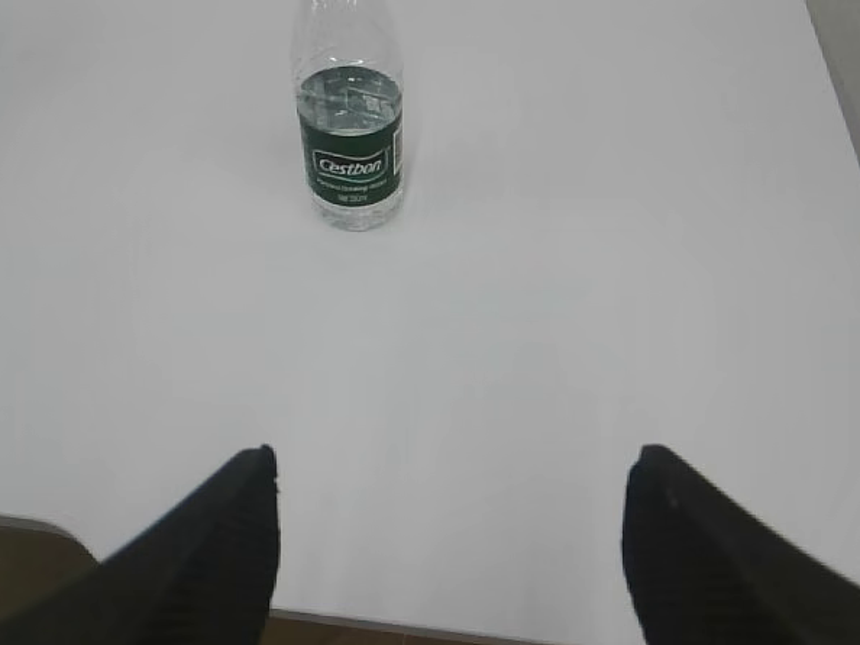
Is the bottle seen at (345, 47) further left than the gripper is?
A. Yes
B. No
A. Yes
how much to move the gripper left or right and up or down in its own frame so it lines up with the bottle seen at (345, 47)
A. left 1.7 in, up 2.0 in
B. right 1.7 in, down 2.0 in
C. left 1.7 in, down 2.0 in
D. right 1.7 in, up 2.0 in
A. left 1.7 in, up 2.0 in
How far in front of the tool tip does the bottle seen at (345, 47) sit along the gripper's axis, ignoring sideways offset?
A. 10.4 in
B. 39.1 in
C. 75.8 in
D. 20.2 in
A. 10.4 in
